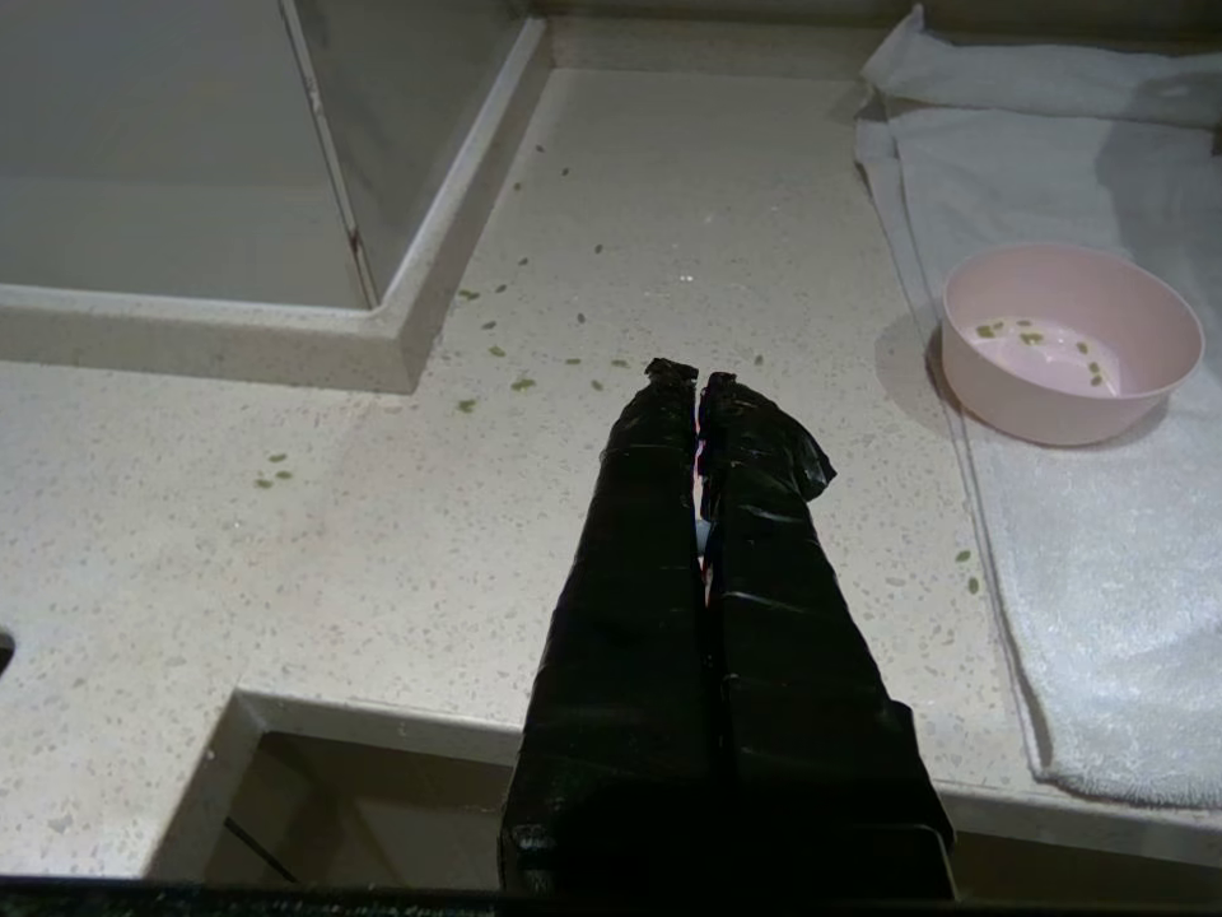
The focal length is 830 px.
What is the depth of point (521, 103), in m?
0.630
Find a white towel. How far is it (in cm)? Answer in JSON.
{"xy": [1211, 596], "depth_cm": 35.2}
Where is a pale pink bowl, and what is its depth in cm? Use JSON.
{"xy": [1063, 284], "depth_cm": 45.5}
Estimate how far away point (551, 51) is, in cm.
71.0
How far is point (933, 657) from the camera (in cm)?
34.2
